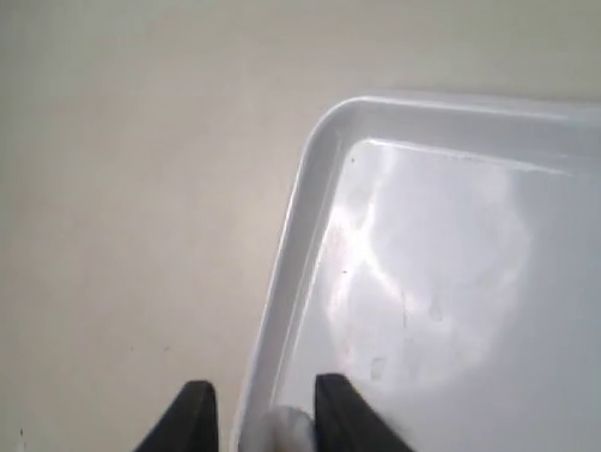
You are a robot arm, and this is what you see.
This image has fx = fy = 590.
Q1. Measure the gap from the fingertips to the white glossy rectangular tray at (459, 272).
A1. Around 111 millimeters

